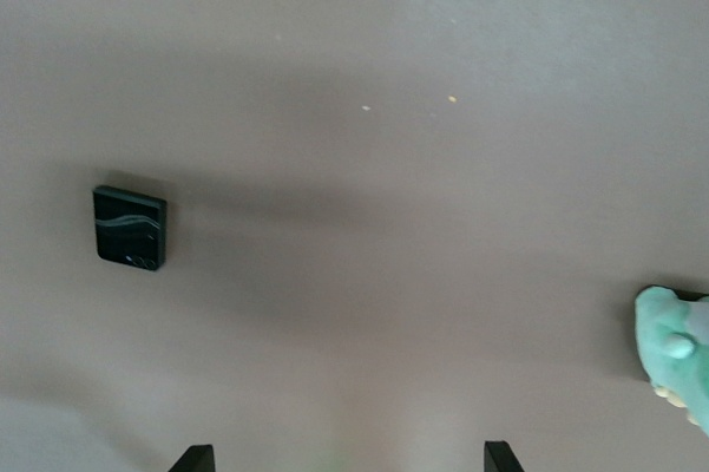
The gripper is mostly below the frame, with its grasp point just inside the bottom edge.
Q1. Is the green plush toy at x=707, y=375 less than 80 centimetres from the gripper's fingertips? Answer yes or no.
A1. yes

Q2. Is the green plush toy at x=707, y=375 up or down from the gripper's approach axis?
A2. down

